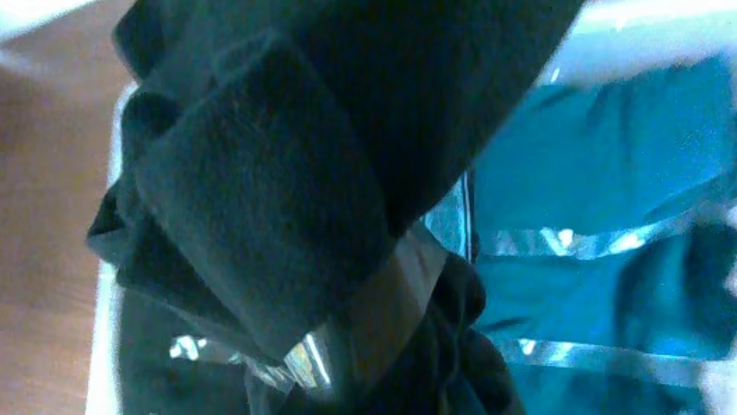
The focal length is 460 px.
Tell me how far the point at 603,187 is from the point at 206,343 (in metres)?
0.23

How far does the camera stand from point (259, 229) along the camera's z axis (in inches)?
2.55

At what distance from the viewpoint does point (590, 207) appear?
0.21 meters

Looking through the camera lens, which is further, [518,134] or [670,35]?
[518,134]

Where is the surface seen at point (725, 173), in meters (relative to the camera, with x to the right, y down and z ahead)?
(0.144, -0.013, 0.185)

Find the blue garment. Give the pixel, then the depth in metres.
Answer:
[600, 253], 0.209 metres

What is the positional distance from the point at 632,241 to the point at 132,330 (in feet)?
0.99

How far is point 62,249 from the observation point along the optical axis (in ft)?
1.92

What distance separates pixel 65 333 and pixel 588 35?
2.133 feet

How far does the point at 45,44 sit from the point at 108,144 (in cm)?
24.3

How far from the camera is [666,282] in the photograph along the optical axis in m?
0.20

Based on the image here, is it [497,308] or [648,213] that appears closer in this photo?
[648,213]

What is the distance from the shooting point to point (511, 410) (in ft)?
0.31

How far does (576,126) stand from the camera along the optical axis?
207 mm

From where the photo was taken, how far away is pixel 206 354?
26.2 cm

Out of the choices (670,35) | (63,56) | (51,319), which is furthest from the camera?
(63,56)

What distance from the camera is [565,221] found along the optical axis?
21.2 centimetres

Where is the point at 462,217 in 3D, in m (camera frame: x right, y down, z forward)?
(0.047, 0.005, 0.230)
